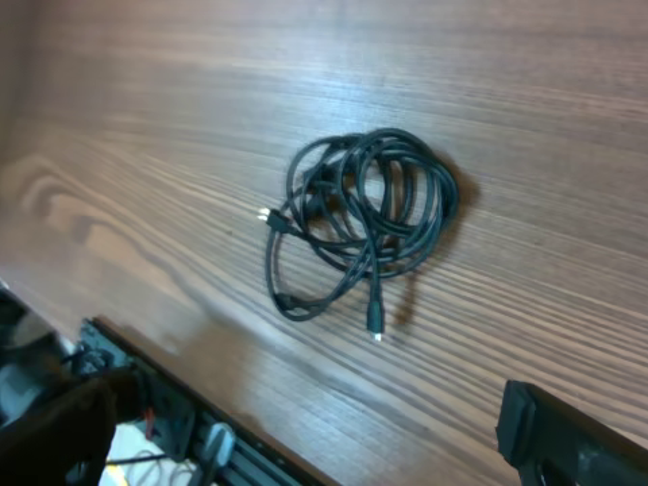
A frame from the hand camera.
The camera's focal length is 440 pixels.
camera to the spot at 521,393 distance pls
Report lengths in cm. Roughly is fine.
about 9cm
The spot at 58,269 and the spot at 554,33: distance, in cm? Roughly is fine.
about 69cm
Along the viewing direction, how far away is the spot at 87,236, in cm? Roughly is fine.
about 62cm
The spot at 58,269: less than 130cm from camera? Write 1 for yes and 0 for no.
1
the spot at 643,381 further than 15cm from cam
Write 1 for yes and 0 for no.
1
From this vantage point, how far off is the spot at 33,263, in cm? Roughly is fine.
about 69cm
